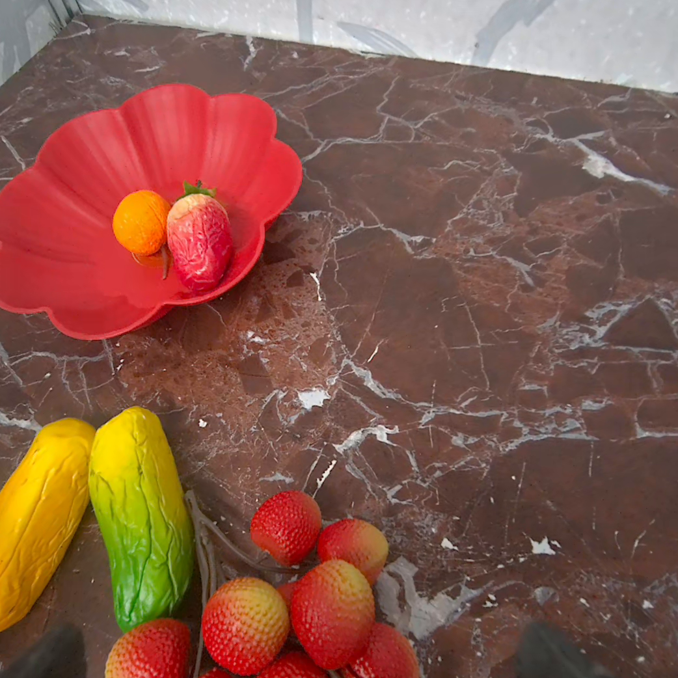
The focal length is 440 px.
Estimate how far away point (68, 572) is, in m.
0.28
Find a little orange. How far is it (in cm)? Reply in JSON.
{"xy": [140, 213], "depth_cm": 34.4}
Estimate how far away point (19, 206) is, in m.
0.37
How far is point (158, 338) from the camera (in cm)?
34.5
